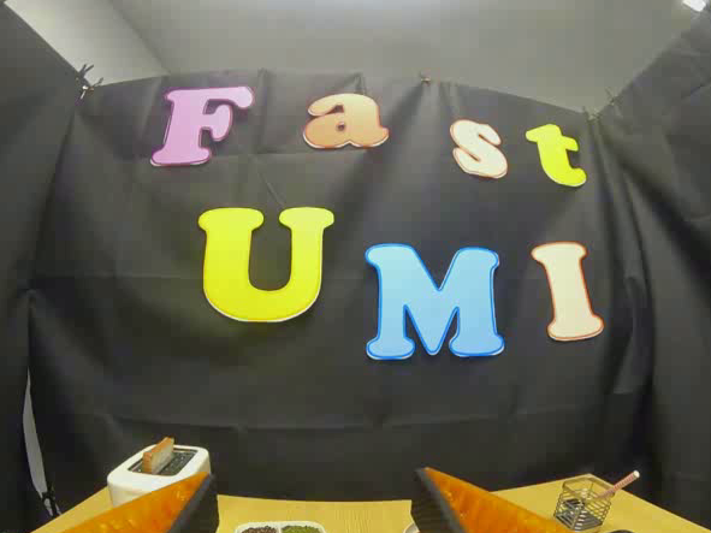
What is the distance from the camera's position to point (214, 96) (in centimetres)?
101.3

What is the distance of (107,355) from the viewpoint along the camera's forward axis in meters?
0.74

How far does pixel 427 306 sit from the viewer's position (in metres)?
0.90

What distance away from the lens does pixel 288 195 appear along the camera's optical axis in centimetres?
94.6

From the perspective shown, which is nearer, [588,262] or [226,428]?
[226,428]

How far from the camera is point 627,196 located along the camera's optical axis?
105.3 cm

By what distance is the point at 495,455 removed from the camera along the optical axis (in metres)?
0.80

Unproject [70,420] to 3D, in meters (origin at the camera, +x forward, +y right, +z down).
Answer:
(0.672, -0.662, 0.387)

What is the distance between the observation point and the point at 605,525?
0.43m

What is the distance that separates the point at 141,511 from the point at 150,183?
3.219ft

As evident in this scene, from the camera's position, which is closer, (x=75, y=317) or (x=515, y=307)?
(x=75, y=317)

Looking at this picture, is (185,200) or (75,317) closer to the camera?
(75,317)

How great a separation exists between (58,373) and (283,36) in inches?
77.90

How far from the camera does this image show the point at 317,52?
1706 mm

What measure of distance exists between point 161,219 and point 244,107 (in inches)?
17.52

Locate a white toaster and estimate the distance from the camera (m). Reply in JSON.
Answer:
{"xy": [156, 471], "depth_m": 0.446}

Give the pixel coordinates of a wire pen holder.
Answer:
(585, 503)

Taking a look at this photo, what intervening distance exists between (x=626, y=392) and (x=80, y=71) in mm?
2087

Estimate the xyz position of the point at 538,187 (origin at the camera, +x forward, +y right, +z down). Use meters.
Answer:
(1.058, 0.537, -0.283)
